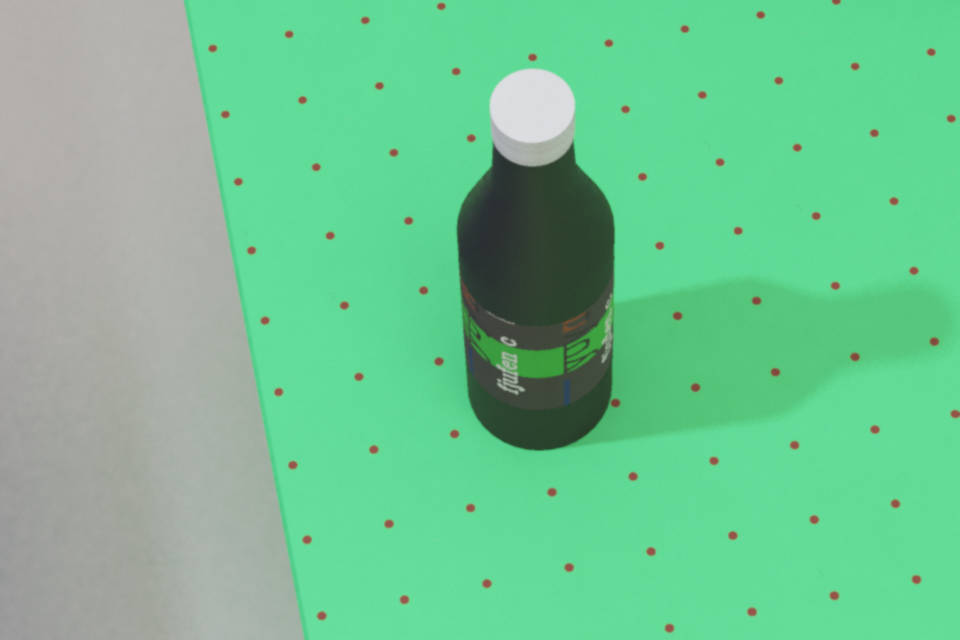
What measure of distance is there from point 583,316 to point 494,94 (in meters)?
0.13

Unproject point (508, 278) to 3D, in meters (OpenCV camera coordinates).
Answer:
(0.011, -0.015, 1.299)

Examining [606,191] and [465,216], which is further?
[606,191]

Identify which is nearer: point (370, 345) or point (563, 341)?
point (563, 341)

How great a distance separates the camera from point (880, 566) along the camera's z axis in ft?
4.60

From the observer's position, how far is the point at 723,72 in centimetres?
150.5

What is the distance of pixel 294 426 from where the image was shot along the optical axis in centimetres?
143.5

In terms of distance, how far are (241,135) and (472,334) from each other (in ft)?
0.62

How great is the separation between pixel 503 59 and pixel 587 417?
18.3 cm

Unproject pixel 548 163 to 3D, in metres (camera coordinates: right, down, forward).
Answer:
(0.024, -0.056, 1.244)

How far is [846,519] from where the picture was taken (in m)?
1.41

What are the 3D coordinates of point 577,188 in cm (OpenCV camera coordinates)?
(3.6, -4.8, 128.1)

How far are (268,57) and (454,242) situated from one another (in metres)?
0.12

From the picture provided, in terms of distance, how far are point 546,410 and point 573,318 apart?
0.08 metres

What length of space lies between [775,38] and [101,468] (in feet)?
2.40

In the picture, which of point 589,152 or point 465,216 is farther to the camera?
point 589,152

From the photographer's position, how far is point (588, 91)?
4.929 ft

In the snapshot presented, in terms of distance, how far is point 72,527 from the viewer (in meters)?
2.10

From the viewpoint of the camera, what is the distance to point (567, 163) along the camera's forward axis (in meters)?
1.25

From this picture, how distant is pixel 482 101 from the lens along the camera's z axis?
150.1cm

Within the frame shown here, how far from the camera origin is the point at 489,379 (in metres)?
1.38
